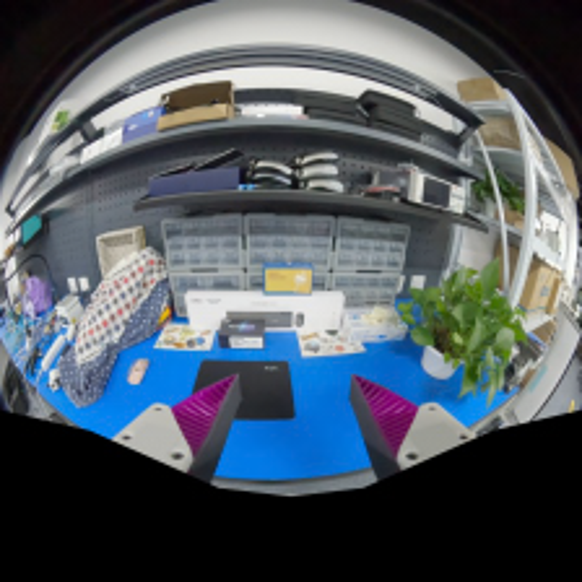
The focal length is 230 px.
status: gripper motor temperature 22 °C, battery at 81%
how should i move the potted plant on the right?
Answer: hold it by the white pot and keep it upright so the leaves and stems don't get damaged.
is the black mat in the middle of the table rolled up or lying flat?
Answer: lying flat
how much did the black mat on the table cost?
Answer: i can't tell its price from a photo.
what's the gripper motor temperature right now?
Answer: 22 °c
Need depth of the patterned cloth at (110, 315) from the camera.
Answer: ~56.0cm.
